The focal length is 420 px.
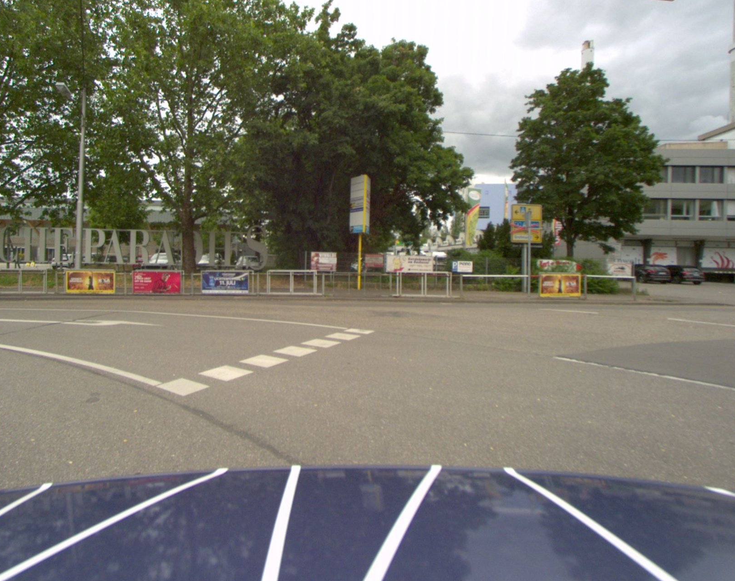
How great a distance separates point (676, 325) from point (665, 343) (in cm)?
318

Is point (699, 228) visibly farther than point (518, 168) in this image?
Yes

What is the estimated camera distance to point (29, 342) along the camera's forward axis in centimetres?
653

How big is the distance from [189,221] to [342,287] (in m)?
8.66

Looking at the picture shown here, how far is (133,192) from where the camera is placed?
19.7m

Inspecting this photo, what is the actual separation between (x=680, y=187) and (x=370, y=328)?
46.0 meters

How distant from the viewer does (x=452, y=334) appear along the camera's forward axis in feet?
29.9

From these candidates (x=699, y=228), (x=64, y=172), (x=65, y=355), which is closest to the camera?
(x=65, y=355)

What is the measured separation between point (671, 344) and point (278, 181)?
46.9ft

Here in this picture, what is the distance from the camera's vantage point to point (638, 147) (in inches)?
815

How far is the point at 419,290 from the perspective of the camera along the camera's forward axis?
2002 cm

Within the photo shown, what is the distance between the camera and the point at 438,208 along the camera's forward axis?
2306cm

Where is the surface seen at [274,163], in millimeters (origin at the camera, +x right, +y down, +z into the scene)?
(-4008, -5343, 16659)

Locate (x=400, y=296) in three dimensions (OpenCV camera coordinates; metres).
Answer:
(1.04, 0.20, 16.28)

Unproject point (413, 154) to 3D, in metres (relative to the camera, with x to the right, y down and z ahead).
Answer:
(1.84, -6.08, 18.74)

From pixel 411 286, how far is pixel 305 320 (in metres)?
10.3

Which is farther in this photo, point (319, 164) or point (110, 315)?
point (319, 164)

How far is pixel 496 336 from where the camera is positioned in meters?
9.17

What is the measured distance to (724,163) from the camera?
44417mm

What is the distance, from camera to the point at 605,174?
20.7 metres

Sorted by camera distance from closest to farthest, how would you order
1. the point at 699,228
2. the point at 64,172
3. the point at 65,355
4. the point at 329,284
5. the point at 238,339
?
the point at 65,355, the point at 238,339, the point at 329,284, the point at 64,172, the point at 699,228

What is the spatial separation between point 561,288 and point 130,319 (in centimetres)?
1518

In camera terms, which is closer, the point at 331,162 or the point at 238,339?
the point at 238,339
